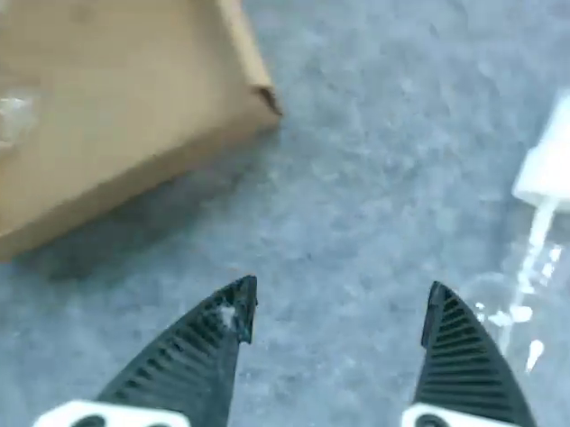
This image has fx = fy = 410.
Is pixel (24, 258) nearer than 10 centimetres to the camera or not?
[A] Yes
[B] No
B

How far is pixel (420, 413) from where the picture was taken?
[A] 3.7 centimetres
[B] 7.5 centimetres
B

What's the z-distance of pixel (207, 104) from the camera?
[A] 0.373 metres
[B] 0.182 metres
B

